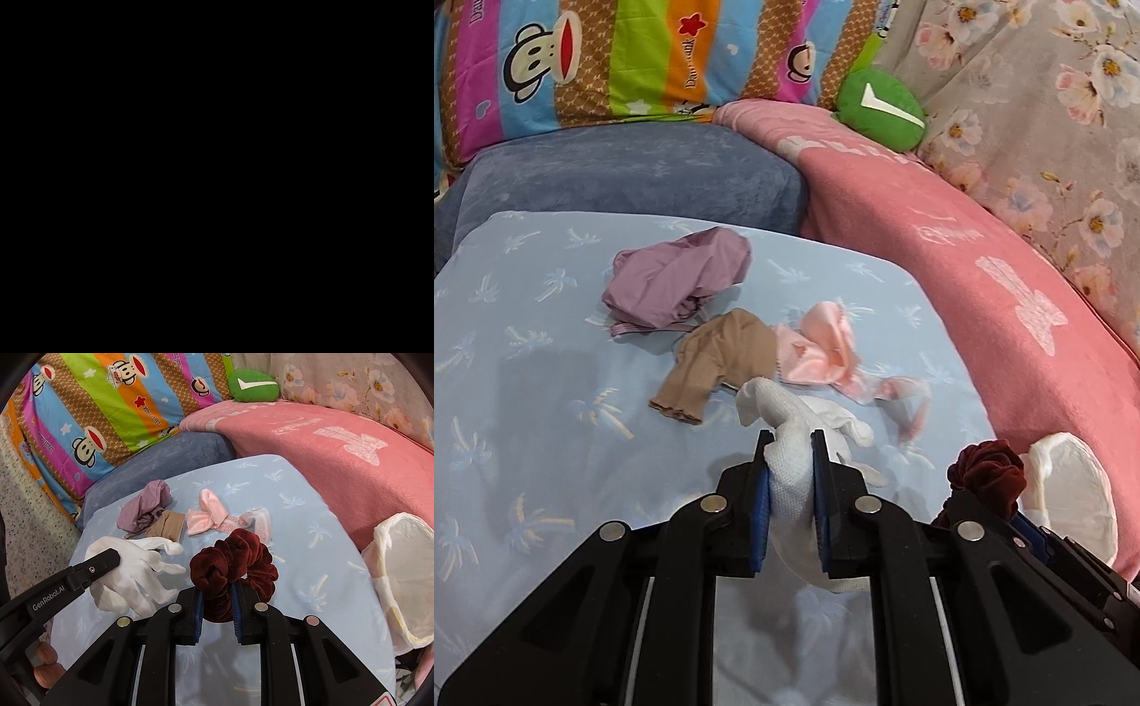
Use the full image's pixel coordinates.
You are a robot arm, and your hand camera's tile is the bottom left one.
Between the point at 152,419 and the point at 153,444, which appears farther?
the point at 153,444

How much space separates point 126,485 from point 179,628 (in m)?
0.623

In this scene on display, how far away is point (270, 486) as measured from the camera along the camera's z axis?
0.319m

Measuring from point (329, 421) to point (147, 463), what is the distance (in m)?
0.777

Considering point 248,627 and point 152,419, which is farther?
point 152,419

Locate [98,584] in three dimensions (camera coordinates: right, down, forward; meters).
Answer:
(-0.105, 0.042, 0.115)

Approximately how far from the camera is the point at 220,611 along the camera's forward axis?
0.330 feet

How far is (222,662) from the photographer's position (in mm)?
151

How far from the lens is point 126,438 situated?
2.275 ft

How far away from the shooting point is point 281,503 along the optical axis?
11.11 inches

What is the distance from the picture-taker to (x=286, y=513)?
26.4 centimetres

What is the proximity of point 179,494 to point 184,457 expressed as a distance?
1.090 feet

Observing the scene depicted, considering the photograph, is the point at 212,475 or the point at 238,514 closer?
the point at 238,514

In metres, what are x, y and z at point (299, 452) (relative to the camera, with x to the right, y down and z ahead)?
(0.214, -0.221, 0.369)

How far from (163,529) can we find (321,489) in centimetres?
39.7

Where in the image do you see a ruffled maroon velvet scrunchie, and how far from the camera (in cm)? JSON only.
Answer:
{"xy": [233, 559], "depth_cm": 10.4}

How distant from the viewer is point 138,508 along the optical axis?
0.912 ft

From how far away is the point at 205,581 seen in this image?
0.093 meters
